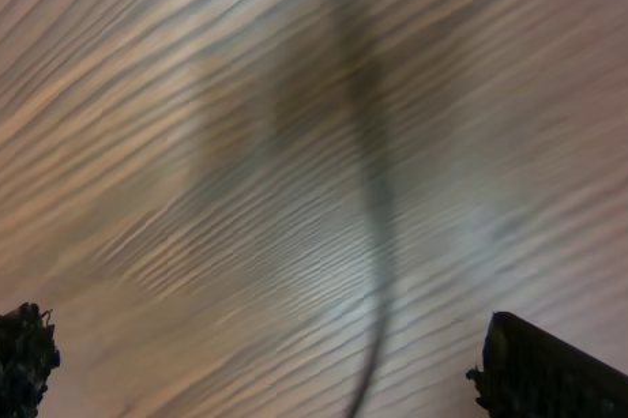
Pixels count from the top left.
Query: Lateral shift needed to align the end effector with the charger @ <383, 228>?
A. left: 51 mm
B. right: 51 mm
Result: B.
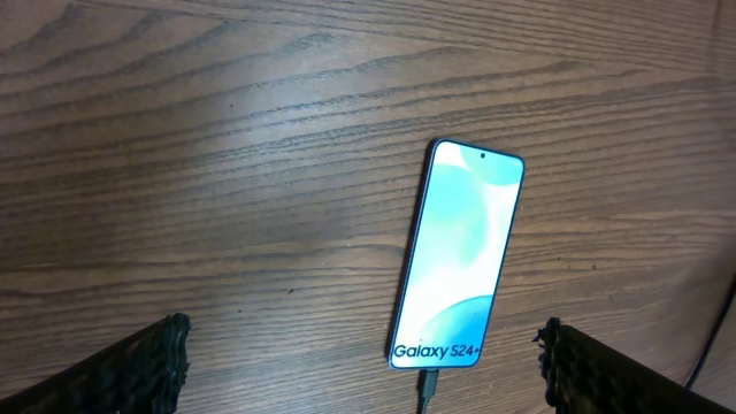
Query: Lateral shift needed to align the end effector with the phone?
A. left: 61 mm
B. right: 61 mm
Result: B.
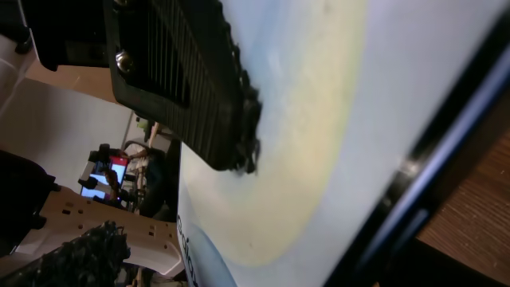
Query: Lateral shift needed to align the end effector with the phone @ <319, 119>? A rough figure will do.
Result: Right: 12 mm.
